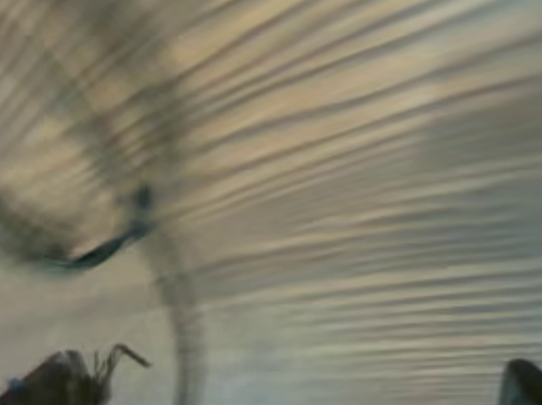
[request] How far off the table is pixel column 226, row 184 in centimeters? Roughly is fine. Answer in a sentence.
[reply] Relative to the table, the height of pixel column 226, row 184 is 0cm.
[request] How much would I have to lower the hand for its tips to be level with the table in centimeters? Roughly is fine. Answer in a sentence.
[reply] To bring its tips level with the table, the hand must descend 8cm.
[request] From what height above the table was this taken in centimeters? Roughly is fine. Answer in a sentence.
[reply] The lens's height over the table is 14cm.
